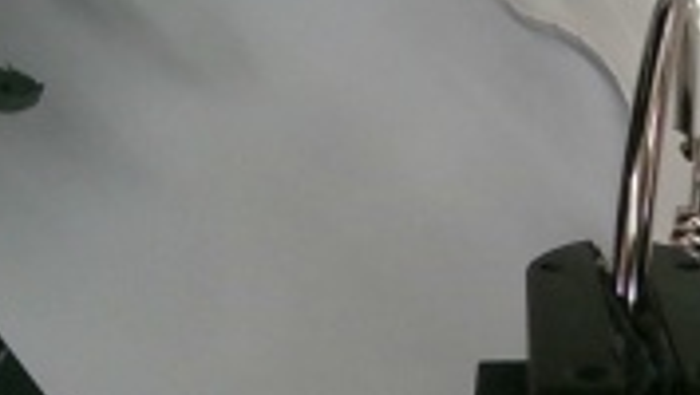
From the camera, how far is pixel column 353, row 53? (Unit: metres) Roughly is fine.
0.36
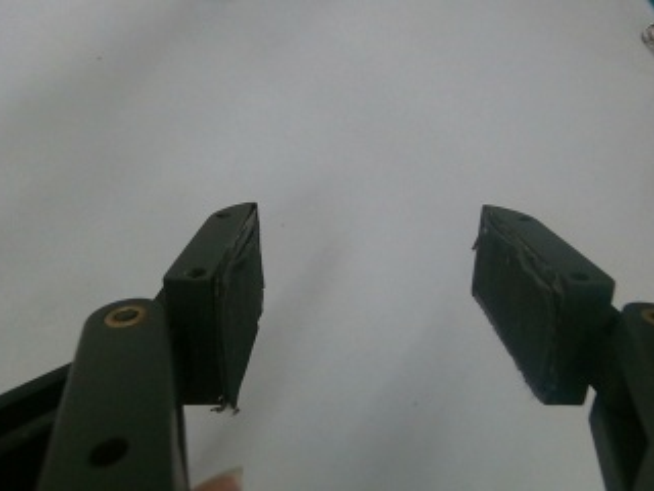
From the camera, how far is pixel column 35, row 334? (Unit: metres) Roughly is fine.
0.14
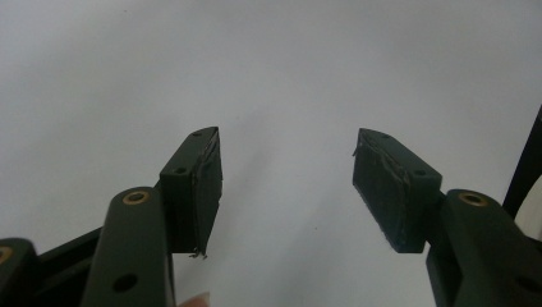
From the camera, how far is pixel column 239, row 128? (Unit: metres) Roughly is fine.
0.16
